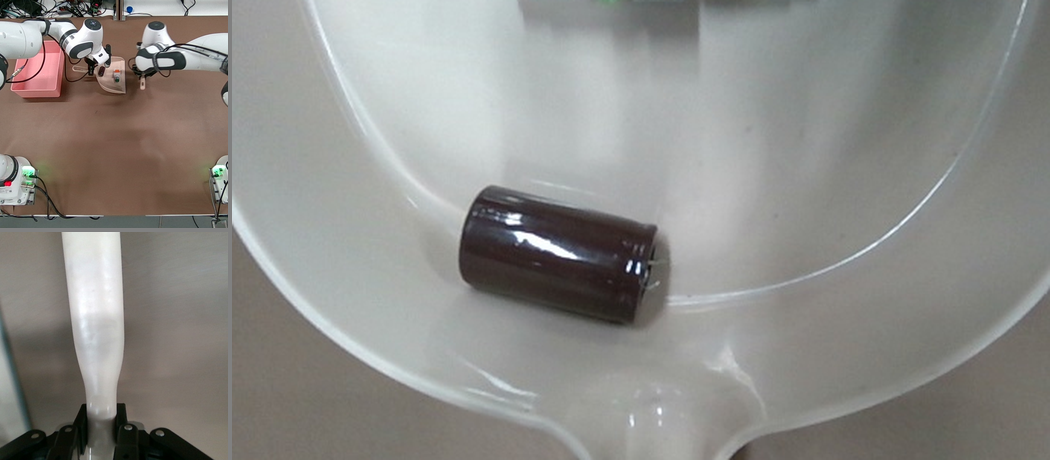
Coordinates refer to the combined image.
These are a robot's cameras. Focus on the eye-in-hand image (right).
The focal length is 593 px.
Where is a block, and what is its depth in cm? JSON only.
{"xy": [559, 253], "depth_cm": 17.1}
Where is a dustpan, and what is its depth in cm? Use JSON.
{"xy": [840, 157], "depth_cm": 18.0}
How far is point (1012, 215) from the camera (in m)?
0.155
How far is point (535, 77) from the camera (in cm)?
18.0
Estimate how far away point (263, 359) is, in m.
0.206
